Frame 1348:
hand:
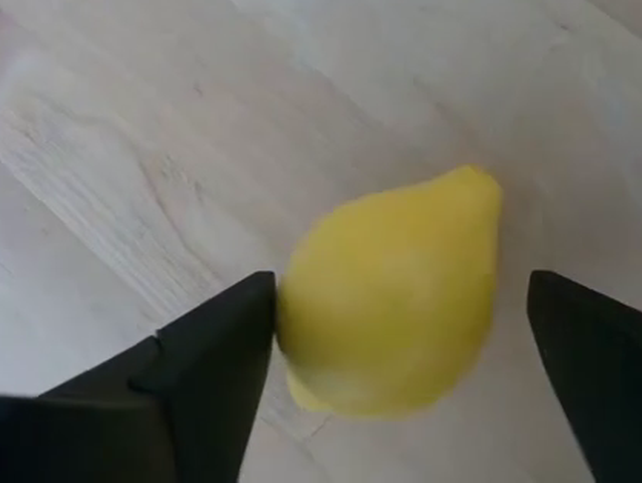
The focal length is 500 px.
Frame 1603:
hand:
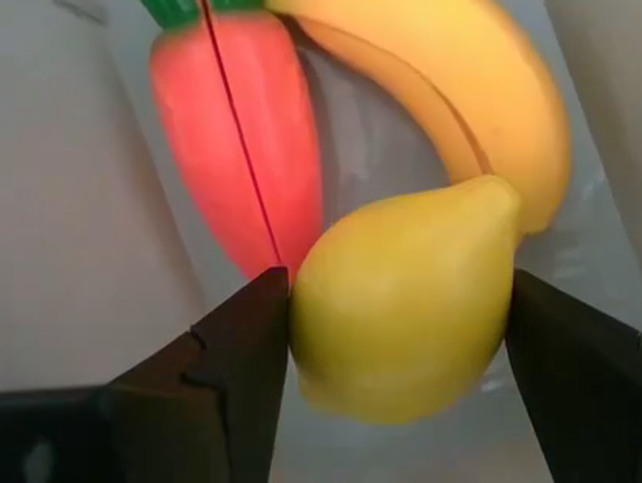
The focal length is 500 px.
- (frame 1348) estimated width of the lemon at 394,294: 44 mm
